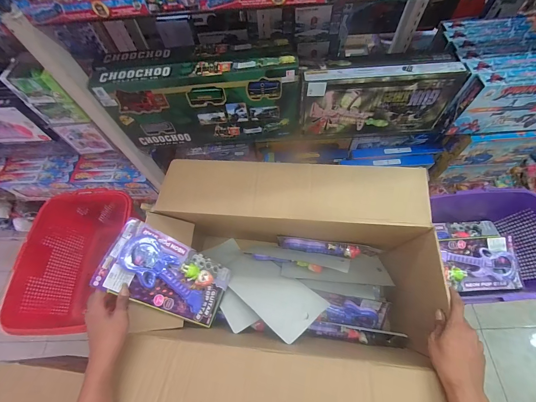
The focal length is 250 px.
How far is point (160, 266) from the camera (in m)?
0.57
